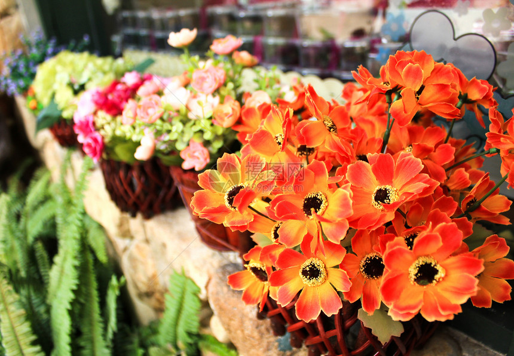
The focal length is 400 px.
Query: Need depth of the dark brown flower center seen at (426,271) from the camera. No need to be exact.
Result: About 28 cm
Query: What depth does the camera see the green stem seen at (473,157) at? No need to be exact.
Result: About 33 cm
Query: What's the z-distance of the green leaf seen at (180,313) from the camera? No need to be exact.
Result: About 62 cm
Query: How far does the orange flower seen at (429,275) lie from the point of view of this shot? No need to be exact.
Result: About 28 cm
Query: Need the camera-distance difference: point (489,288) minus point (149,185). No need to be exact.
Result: About -38 cm
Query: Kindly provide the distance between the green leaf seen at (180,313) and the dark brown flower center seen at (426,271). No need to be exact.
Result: About 45 cm
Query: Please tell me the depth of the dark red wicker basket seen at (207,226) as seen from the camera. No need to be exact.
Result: About 57 cm
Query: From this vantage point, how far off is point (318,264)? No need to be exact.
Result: About 32 cm
